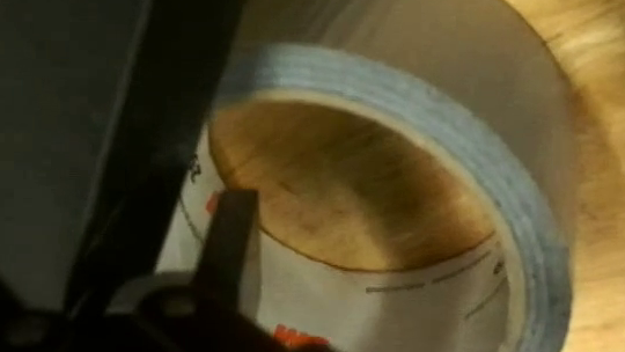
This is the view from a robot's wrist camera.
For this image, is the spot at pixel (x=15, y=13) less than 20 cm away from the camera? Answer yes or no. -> Yes
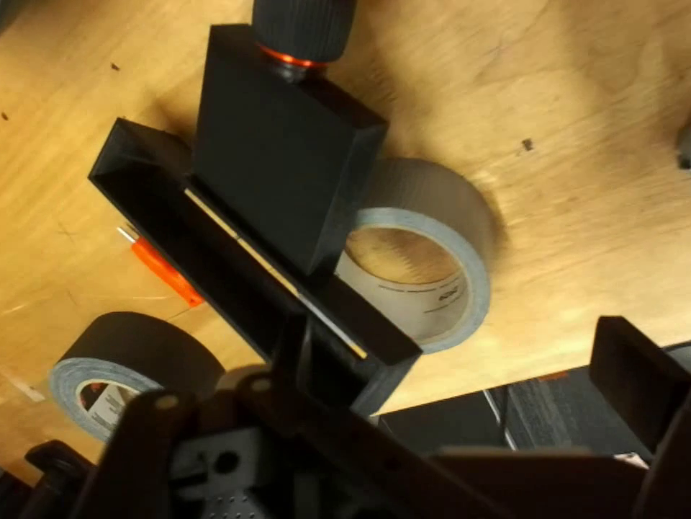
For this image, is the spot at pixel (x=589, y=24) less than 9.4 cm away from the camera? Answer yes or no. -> No
